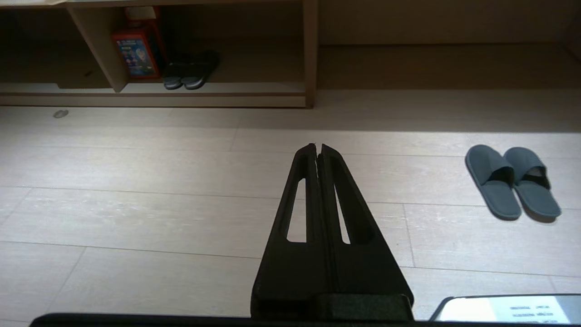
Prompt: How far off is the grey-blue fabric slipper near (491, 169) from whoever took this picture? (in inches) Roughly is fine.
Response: 34

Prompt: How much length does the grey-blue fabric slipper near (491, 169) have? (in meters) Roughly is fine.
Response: 0.26

